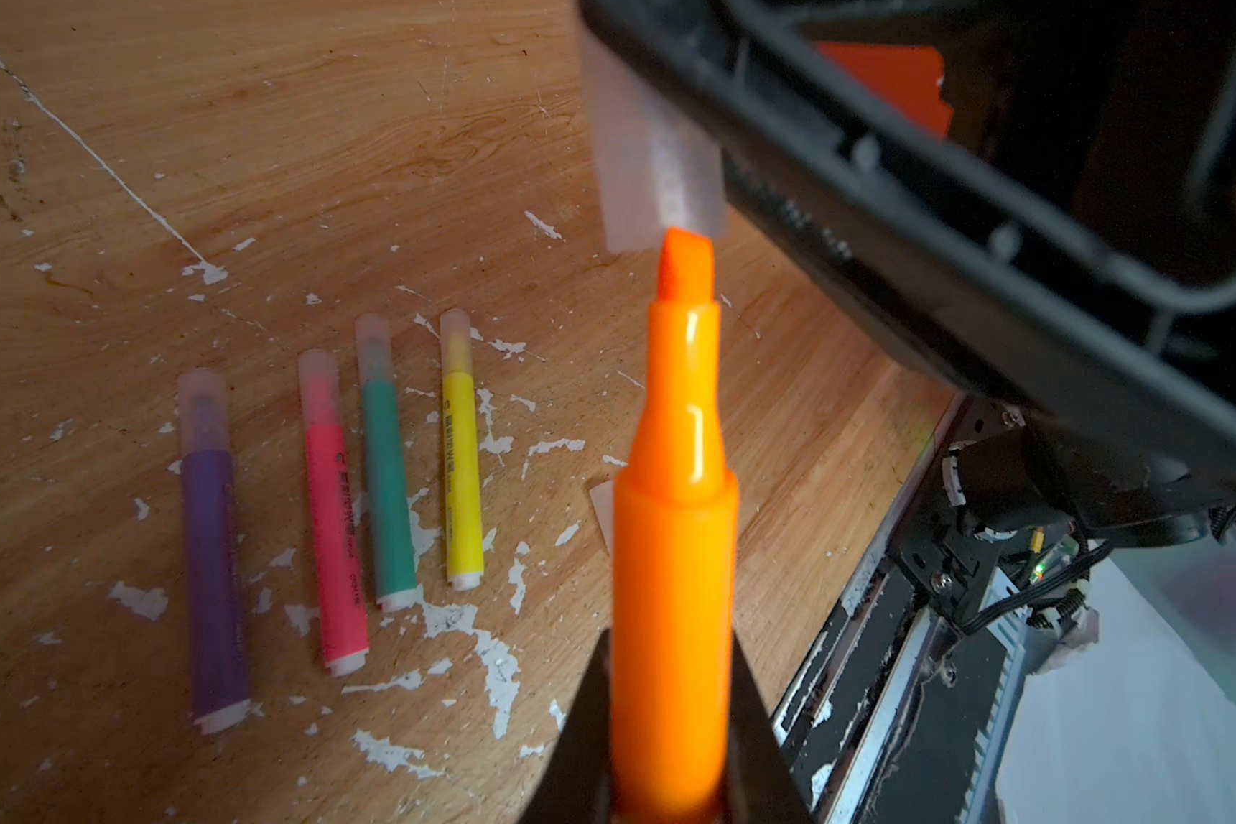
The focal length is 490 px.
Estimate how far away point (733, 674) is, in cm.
8.4
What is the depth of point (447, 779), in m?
0.198
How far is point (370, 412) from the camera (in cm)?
23.2
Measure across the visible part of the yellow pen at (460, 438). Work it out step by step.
Physical size ≈ 13.5 cm
Edge pixels: (455, 309), (466, 589)
Size in the image = sqrt((466 - 455)^2 + (589 - 309)^2) = 280 px
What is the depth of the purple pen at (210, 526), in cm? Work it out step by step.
Physical size ≈ 13.4 cm
Edge pixels: (202, 369), (222, 728)
Size in the image = sqrt((222 - 202)^2 + (728 - 369)^2) = 360 px
Distance = focal length * physical size / size in the image = 490 * 13.4 / 360 = 18.2 cm
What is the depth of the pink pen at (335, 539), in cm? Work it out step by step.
Physical size ≈ 13.4 cm
Edge pixels: (320, 350), (347, 673)
Size in the image = sqrt((347 - 320)^2 + (673 - 350)^2) = 324 px
Distance = focal length * physical size / size in the image = 490 * 13.4 / 324 = 20.3 cm
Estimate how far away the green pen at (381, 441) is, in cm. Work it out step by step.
Physical size ≈ 13.4 cm
Edge pixels: (368, 314), (399, 609)
Size in the image = sqrt((399 - 368)^2 + (609 - 314)^2) = 297 px
Distance = focal length * physical size / size in the image = 490 * 13.4 / 297 = 22.1 cm
